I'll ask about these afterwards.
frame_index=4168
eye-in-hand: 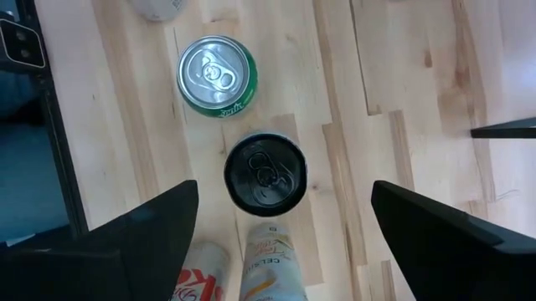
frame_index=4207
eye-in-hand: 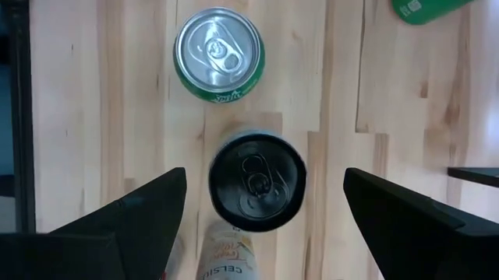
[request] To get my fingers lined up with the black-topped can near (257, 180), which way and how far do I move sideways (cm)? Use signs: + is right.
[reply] -0.5
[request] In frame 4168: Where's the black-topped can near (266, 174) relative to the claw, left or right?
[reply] left
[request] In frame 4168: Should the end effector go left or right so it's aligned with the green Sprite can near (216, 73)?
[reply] left
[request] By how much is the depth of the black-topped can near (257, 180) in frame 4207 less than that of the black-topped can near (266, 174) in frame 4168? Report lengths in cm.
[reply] 3.8
